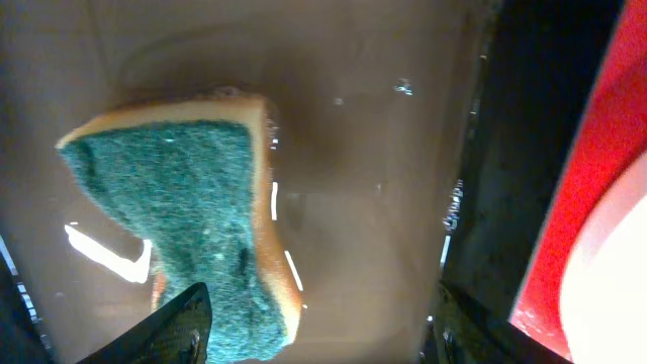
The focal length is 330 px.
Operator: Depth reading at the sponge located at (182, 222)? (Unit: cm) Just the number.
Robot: 10.9
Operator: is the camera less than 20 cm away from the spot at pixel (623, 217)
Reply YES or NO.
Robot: YES.
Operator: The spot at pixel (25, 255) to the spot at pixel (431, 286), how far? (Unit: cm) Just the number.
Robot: 17.2
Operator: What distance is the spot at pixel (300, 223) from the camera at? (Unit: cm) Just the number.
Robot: 13.3
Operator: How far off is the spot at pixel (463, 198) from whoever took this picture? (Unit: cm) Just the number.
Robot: 13.2
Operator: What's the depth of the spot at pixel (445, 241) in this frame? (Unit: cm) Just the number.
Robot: 14.0
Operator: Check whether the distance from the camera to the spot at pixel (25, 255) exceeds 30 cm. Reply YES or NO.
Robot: NO.
